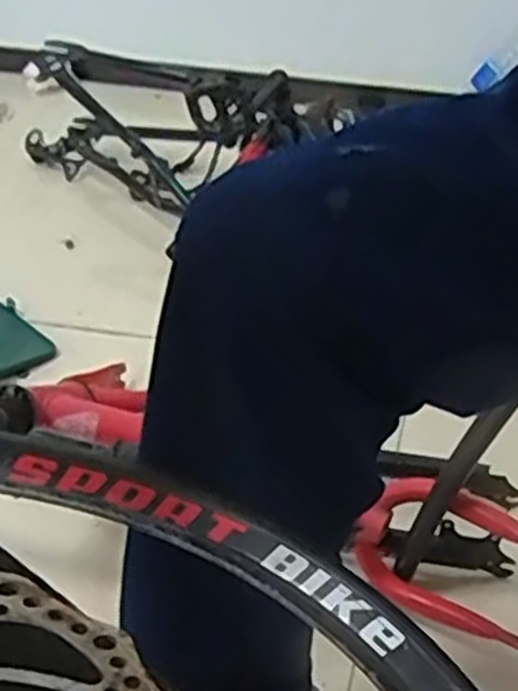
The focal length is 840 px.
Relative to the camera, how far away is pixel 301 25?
182.6cm

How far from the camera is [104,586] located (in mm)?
953

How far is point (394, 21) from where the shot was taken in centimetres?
183.2

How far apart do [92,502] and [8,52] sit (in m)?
1.703

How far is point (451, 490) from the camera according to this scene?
76.8 cm

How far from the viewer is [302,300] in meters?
0.417

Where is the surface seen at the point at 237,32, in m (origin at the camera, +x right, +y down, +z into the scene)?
(-0.030, -0.577, 1.815)

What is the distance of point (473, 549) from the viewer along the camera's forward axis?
0.846 m

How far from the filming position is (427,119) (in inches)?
17.56

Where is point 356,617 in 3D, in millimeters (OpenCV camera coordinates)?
(41, 115, 340)

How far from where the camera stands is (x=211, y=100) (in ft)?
4.210

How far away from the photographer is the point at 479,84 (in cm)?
167.1

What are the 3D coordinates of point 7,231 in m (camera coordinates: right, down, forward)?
(-0.399, -0.165, 1.493)
